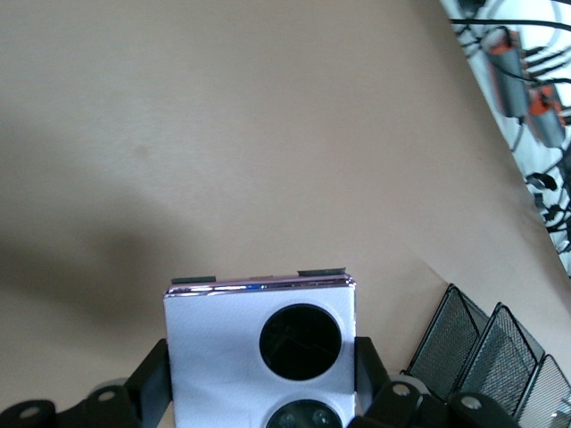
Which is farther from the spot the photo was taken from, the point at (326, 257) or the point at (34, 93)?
the point at (326, 257)
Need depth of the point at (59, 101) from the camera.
19.7 centimeters
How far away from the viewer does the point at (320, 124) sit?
30.2 centimeters
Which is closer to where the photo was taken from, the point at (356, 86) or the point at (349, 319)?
the point at (349, 319)
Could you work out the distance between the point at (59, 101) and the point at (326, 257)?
24.1 centimeters
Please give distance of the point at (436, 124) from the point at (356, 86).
13.0 centimeters
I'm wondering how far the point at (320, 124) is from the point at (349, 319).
20.8 centimeters
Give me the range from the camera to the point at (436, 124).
39.0 centimeters
